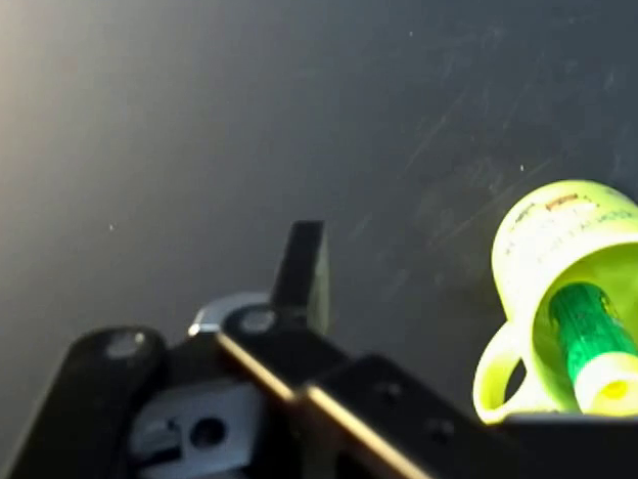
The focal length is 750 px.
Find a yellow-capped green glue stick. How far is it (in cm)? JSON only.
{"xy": [618, 389], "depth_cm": 28.2}
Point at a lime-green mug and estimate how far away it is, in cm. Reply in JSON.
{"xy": [577, 232], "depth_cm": 30.7}
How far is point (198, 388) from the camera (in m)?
0.111
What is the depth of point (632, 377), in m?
0.274
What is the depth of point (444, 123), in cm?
37.5
